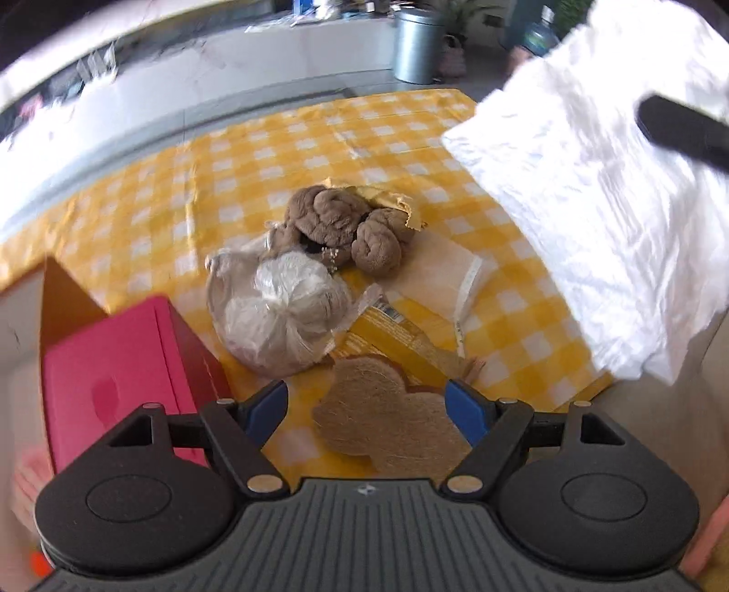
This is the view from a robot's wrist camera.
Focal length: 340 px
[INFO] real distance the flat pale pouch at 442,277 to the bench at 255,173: 11.0 in
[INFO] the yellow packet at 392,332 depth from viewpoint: 10.8 in
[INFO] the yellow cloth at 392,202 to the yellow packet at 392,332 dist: 5.5 in
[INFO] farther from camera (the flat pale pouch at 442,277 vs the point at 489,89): The point at 489,89
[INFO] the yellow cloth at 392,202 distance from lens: 13.1 in
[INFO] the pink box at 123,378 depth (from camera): 6.2 in
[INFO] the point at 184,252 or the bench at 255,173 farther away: The bench at 255,173
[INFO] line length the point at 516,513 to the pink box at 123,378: 7.9 in
